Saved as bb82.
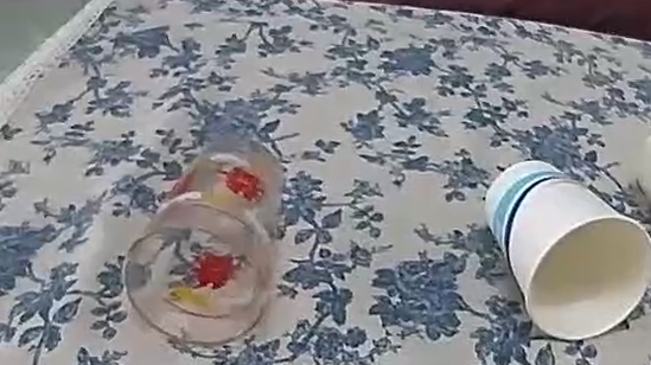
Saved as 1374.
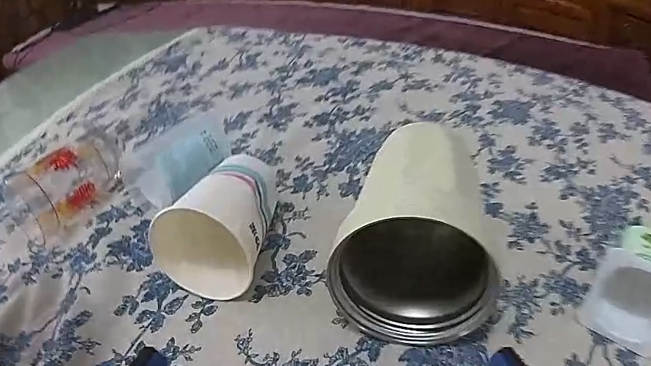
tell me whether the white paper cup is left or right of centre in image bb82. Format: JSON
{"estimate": "right"}
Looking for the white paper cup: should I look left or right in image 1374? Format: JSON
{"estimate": "left"}
